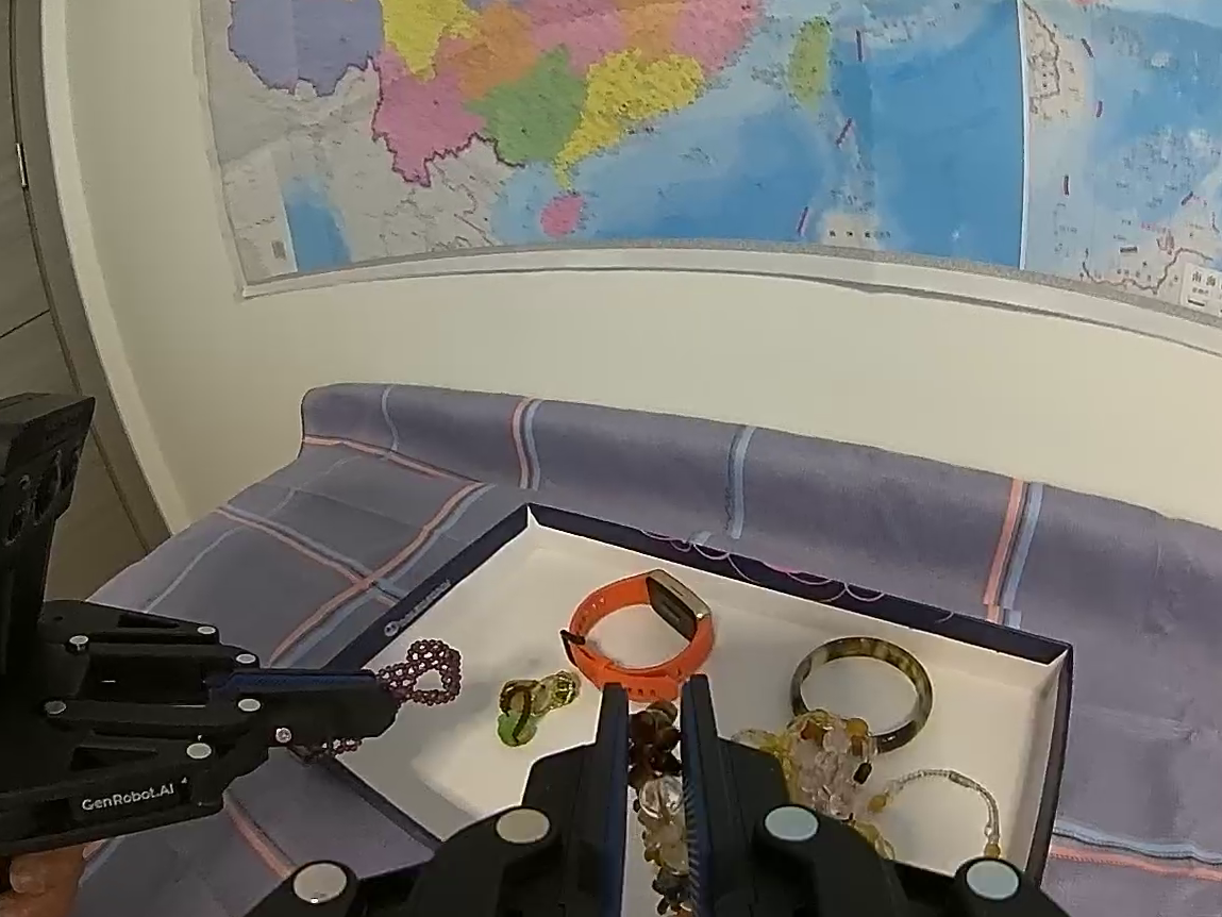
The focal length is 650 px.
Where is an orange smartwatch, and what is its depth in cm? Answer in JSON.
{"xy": [654, 589], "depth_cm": 31.5}
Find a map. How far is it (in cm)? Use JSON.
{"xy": [932, 36], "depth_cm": 21.8}
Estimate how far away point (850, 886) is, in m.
0.064
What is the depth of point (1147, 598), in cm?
27.9
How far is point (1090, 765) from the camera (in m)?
0.212
